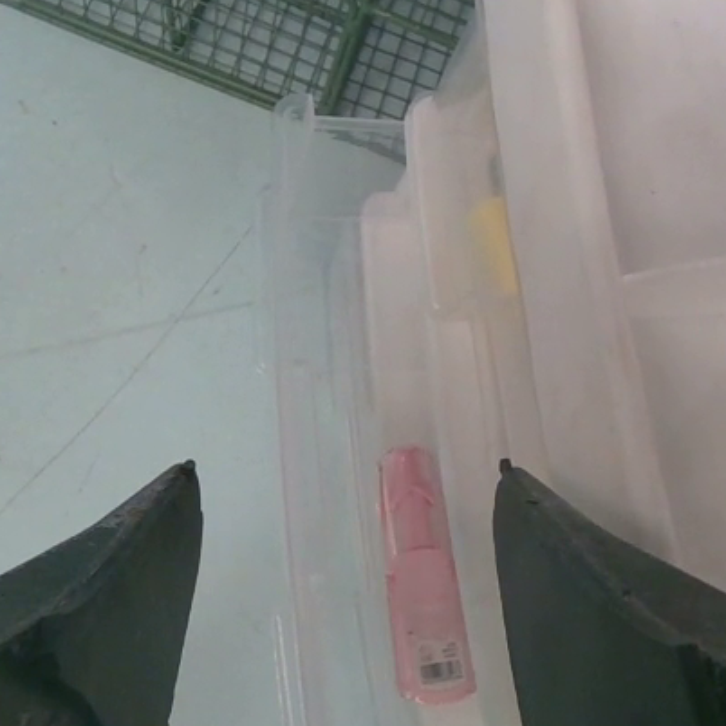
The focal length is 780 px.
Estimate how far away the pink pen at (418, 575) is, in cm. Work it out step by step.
Real size ~ 8.3 cm
Edge pixels: (398, 449), (439, 702)
Apparent size = sqrt((439 - 398)**2 + (702 - 449)**2) = 256 px
Depth = focal length * real size / apparent size = 780 * 8.3 / 256 = 25.3 cm
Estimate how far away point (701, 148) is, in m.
0.18
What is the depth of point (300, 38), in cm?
40.3
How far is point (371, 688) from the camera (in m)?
0.33
